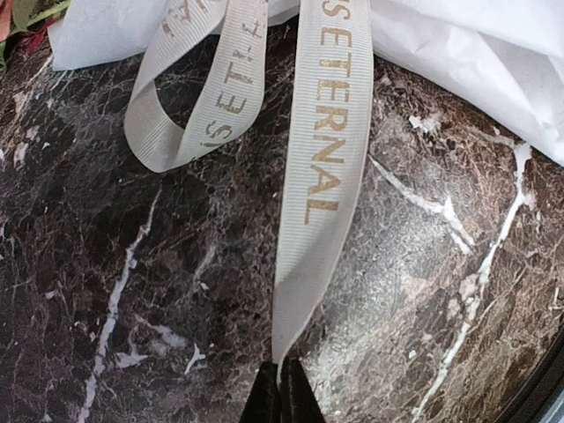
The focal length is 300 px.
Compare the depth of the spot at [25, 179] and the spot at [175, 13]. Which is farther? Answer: The spot at [25, 179]
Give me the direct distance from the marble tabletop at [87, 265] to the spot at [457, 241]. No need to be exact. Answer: About 184 mm
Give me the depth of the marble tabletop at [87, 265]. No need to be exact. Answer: About 129 mm
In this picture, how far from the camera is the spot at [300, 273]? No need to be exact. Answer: About 93 mm
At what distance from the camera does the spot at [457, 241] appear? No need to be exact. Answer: About 130 mm
